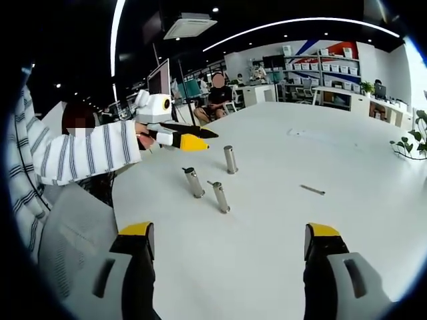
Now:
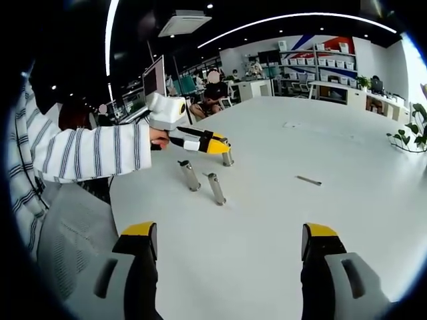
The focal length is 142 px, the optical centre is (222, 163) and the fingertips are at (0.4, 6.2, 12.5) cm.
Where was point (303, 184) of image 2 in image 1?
[306, 193]
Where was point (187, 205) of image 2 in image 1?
[190, 212]
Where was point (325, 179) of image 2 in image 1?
[328, 187]
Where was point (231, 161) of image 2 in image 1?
[235, 169]
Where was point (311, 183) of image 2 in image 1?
[314, 193]
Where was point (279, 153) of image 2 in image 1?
[283, 161]
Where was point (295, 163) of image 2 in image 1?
[298, 171]
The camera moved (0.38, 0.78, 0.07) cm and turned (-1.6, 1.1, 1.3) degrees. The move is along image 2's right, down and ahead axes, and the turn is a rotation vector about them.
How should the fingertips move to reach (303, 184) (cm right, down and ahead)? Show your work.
Same point in image 1: (306, 193)
Lens distortion: too large to triangulate
Estimated depth ~ 23.2 cm
Right of the camera ~ 15.1 cm
Down from the camera ~ 4.0 cm
Offset = (right, down, depth) - fingertips = (15.1, 4.0, 23.2) - (0.4, 6.2, 12.5) = (14.7, -2.2, 10.7) cm
Is that point where the fingertips would close? no
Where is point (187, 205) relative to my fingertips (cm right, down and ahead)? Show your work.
Same point in image 1: (190, 212)
Lens distortion: small
With the camera's turn undone = (190, 212) rotated by (1.6, -1.1, -1.3) degrees = (189, 209)
Shift in y = 209 - 205 = 4 px, too small to triangulate
Estimated depth ~ 25.5 cm
Right of the camera ~ -6.7 cm
Down from the camera ~ 8.1 cm
Offset = (right, down, depth) - fingertips = (-6.7, 8.1, 25.5) - (0.4, 6.2, 12.5) = (-7.1, 1.9, 13.0) cm
Is that point where the fingertips would close? no
